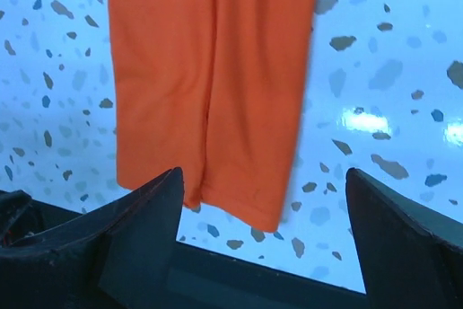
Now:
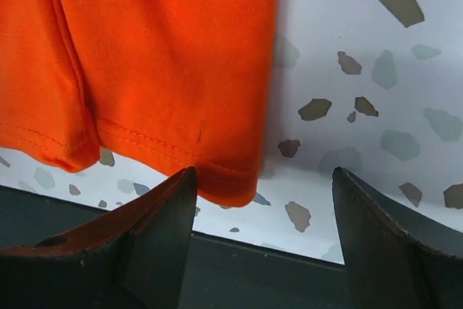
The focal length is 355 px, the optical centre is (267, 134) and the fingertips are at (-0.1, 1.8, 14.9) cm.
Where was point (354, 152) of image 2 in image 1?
[326, 209]
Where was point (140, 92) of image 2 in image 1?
[229, 172]
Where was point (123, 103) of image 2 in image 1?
[218, 176]
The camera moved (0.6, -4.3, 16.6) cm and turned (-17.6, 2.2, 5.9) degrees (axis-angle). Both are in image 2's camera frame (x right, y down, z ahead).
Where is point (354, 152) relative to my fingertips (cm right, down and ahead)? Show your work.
Match in image 1: (326, 209)
Lens distortion: small
Corrected for the turn = (326, 209) rotated by (17.6, -2.2, -5.9) degrees = (313, 93)
Disparity in y = 93 - 152 = -59 px
Pixels from centre = 93 - 134 = -41 px
Depth = (focal length * move down - pixels from centre * move ahead) / disparity = (355 * (-4.3) - (-41) * 16.6) / (-59) = (-1526.5 - (-680.6)) / (-59) = -845.9 / (-59) = 14.3 cm
Right of the camera = (x - centre x) * depth / focal length = (354 - 267) * 14.3 / 355 = 3.5 cm
Down from the camera = (y - centre y) * depth / focal length = (152 - 134) * 14.3 / 355 = 0.7 cm
From the fingertips = (right, down, depth) - fingertips = (3.5, 0.7, 14.3) - (-0.1, 1.8, 14.9) = (3.6, -1.1, -0.6) cm
Is that point where the fingertips would close? maybe
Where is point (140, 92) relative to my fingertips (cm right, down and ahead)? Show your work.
Match in image 1: (229, 172)
Lens distortion: small
Corrected for the turn = (229, 172) rotated by (17.6, -2.2, -5.9) degrees = (213, 66)
Disparity in x = 213 - 140 = 73 px
Pixels from centre = 213 - 267 = -54 px
Depth = (focal length * move right - pixels from centre * move ahead) / disparity = (355 * 0.6 - (-54) * 16.6) / 73 = (213 - (-896.4)) / 73 = 1109.4 / 73 = 15.2 cm
Right of the camera = (x - centre x) * depth / focal length = (140 - 267) * 15.2 / 355 = -5.4 cm
Down from the camera = (y - centre y) * depth / focal length = (92 - 134) * 15.2 / 355 = -1.8 cm
From the fingertips = (right, down, depth) - fingertips = (-5.4, -1.8, 15.2) - (-0.1, 1.8, 14.9) = (-5.3, -3.6, 0.3) cm
Is that point where the fingertips would close? no
